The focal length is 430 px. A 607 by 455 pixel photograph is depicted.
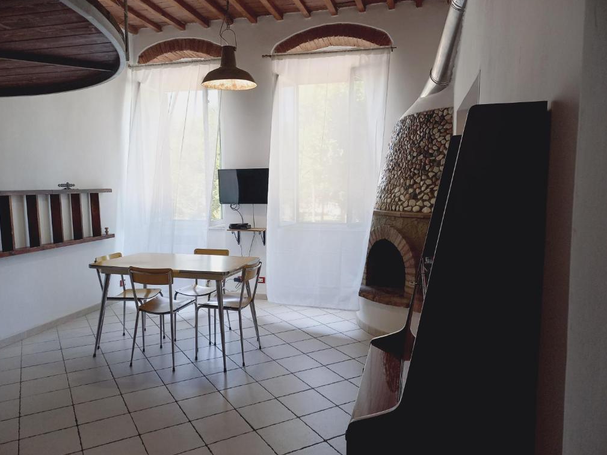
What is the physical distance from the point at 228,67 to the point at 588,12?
2897 mm

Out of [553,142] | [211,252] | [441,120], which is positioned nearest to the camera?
[553,142]

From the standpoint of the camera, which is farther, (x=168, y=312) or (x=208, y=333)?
(x=208, y=333)

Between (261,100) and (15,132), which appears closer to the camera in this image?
(15,132)

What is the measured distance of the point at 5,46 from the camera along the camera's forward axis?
1.61 metres

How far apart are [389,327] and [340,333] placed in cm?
51

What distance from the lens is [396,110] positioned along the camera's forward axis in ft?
15.2

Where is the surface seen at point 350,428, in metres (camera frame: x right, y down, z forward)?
(0.15, 0.64, 1.35)

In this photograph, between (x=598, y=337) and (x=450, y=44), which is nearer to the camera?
(x=598, y=337)

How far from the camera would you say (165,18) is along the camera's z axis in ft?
15.8

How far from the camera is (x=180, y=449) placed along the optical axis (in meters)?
2.31

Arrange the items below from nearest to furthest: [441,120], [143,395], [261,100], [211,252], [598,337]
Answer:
[598,337] → [143,395] → [441,120] → [211,252] → [261,100]

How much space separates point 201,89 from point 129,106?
108 cm

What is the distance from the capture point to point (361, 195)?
183 inches

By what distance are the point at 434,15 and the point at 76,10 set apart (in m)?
4.12

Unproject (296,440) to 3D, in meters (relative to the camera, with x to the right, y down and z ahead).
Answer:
(-0.04, 1.20, 2.39)

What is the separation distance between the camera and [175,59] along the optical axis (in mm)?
5451

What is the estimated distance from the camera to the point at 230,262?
145 inches

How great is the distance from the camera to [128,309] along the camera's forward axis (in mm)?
5066

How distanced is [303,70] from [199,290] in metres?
2.66

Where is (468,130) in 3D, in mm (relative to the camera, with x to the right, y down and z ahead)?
(474, -279, 1218)

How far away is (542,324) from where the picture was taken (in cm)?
120

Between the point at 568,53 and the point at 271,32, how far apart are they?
441 cm
